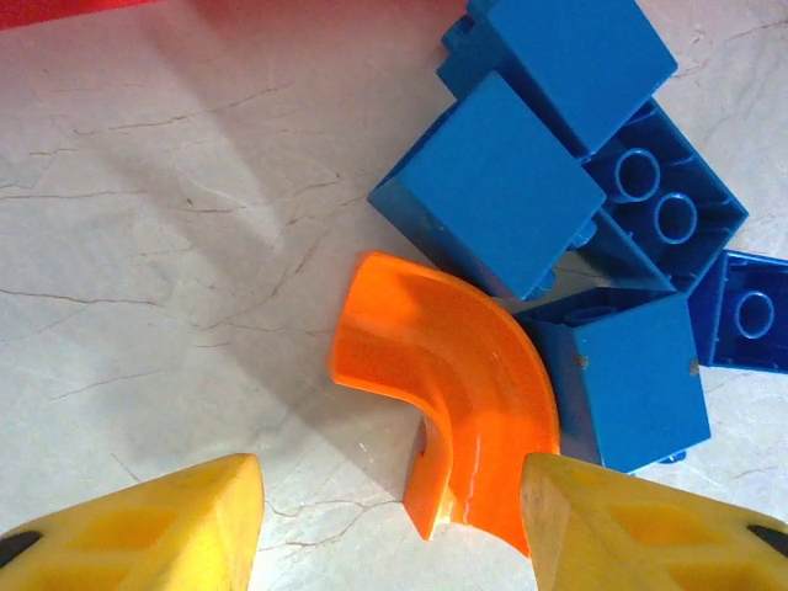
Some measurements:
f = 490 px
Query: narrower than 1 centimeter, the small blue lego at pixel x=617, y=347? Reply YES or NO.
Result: NO
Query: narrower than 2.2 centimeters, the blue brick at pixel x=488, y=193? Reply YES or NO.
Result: NO
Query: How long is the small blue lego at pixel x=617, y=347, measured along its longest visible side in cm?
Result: 4.8
